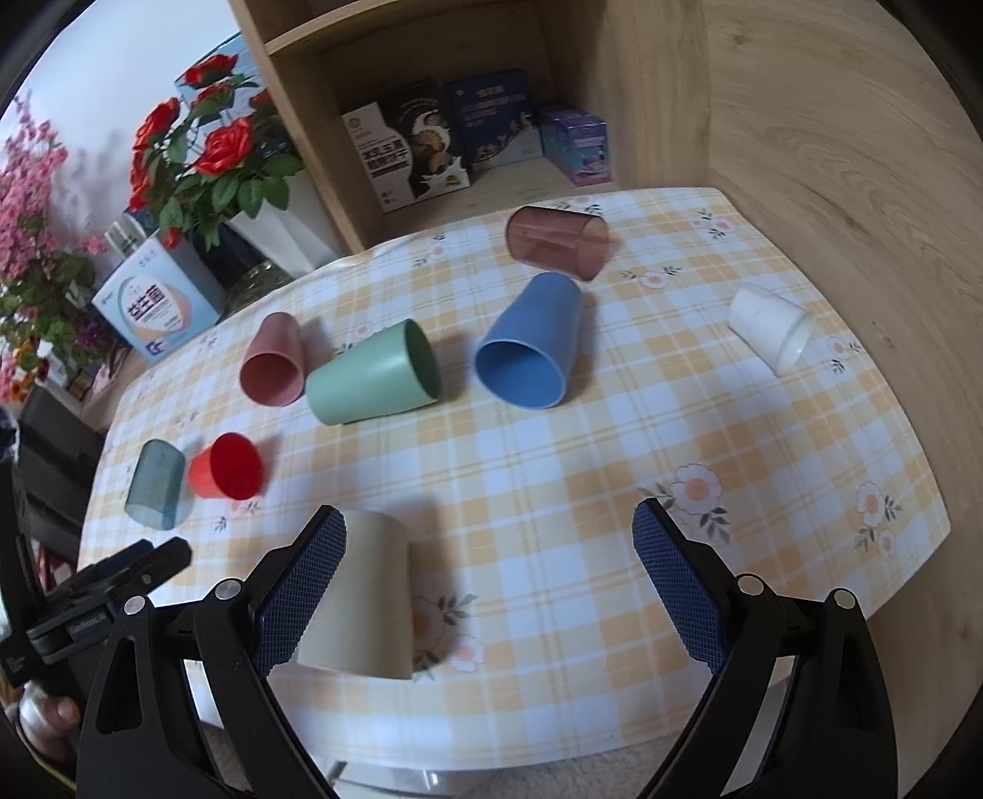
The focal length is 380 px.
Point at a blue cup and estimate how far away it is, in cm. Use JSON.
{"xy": [523, 362], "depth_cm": 31.5}
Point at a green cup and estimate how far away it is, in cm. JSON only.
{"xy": [391, 373], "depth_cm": 27.6}
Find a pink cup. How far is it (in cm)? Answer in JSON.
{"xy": [271, 375], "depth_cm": 37.8}
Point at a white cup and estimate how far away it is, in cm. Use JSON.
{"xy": [773, 326], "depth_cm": 23.3}
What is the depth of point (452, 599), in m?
0.231
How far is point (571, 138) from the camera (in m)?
0.471
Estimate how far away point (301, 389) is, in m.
0.376
